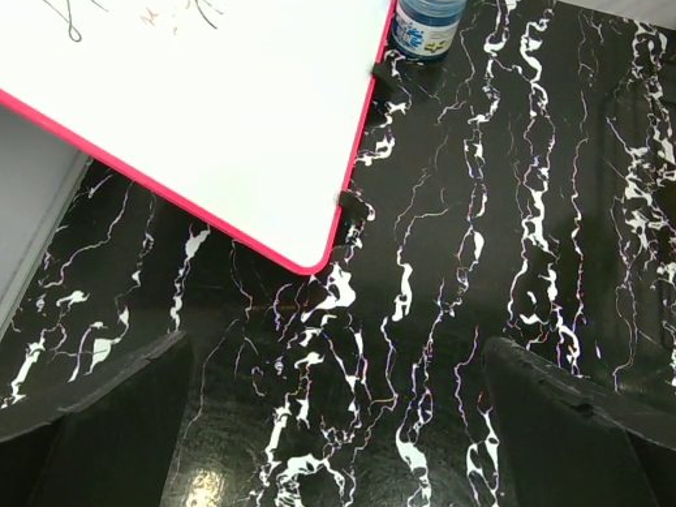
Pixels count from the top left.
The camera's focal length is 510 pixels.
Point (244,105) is 3.6 in above the countertop.
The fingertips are 9.5 in off the countertop.
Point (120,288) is 0.0 in above the countertop.
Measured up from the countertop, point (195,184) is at 4.0 in.
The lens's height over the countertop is 15.2 in.
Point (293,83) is 2.9 in above the countertop.
